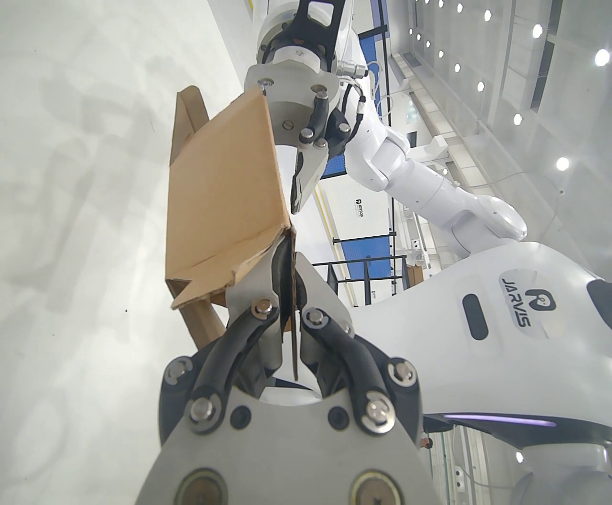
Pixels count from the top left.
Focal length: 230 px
The spot at pixel (476, 283) is at a depth of 33.6 centimeters.
The spot at pixel (58, 447) is at a depth of 17.0 centimeters.
The spot at pixel (450, 86) is at a depth of 482.1 centimeters.
The spot at pixel (449, 123) is at a depth of 495.4 centimeters.
The spot at pixel (93, 135) is at a depth of 22.8 centimeters.
The spot at pixel (129, 27) is at a depth of 26.4 centimeters.
